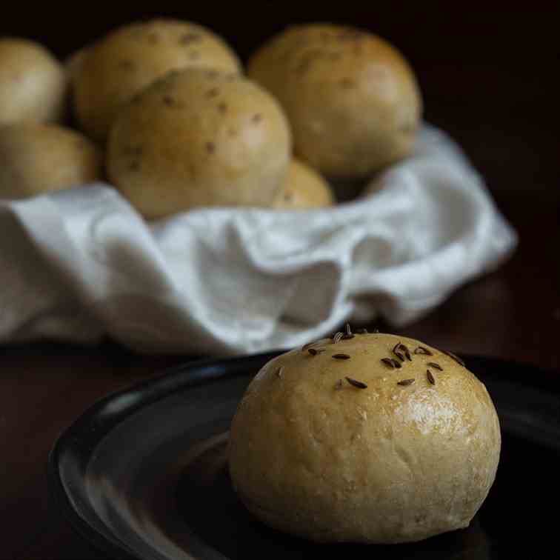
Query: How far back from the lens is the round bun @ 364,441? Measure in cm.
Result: 41.8 centimeters.
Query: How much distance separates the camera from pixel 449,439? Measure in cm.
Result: 42.6 centimeters.
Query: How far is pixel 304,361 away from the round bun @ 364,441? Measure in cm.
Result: 3.0 centimeters.
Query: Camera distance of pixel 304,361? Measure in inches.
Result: 17.1 inches.
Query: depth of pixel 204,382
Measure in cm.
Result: 48.5 centimeters.
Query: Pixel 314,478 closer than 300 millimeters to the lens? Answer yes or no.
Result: No.
